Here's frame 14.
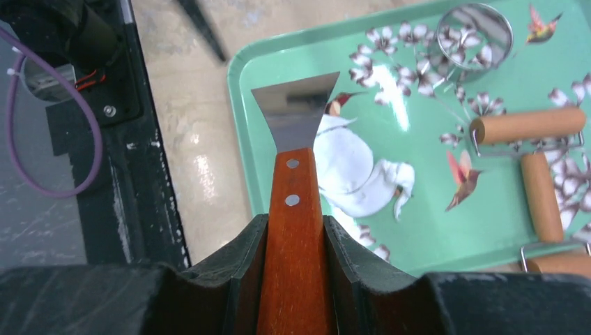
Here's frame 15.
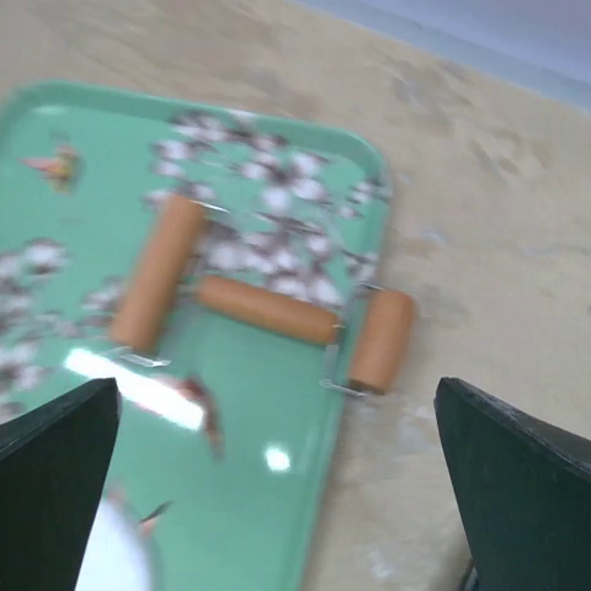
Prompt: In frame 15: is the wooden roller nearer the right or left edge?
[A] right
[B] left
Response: [B]

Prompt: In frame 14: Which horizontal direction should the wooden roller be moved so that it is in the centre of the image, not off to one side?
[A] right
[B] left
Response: [B]

